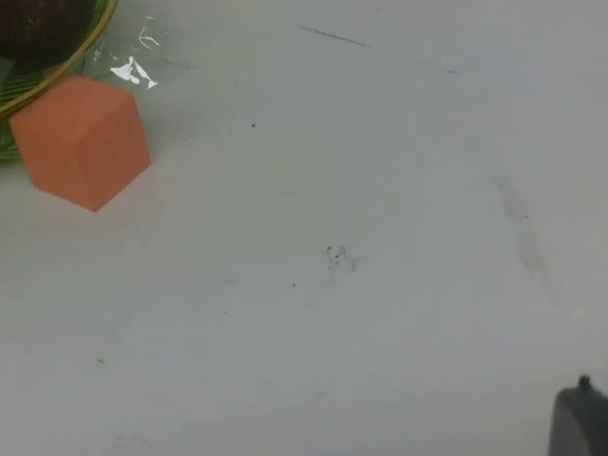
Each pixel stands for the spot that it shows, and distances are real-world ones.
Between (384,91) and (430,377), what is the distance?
15.6cm

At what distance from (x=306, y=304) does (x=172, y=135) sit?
0.12m

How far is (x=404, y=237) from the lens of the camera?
1.077ft

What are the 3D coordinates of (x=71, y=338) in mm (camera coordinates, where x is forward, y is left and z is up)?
(306, 81, -39)

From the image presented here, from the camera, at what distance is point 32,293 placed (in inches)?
12.75

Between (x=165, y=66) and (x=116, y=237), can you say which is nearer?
(x=116, y=237)

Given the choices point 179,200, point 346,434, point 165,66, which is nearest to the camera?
point 346,434

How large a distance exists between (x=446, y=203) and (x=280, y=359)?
94 millimetres

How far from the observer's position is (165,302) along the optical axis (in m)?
0.32

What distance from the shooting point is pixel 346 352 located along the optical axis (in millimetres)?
291

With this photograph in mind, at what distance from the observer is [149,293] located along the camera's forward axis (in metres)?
0.32

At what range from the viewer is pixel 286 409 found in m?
0.28

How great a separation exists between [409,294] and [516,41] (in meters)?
0.16

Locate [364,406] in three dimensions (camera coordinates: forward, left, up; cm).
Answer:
(27.6, -1.9, -5.5)

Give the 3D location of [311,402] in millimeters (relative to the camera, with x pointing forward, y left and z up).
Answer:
(278, -2, -55)

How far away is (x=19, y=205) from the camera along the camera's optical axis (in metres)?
0.36

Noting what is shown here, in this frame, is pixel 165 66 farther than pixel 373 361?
Yes

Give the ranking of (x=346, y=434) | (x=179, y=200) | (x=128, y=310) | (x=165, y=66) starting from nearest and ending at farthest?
(x=346, y=434) → (x=128, y=310) → (x=179, y=200) → (x=165, y=66)

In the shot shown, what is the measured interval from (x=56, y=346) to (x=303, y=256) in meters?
0.09

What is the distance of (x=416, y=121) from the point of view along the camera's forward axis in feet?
1.24

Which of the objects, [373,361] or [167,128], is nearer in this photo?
[373,361]

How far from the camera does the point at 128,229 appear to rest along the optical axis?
0.34m

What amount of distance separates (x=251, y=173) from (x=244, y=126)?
0.03m
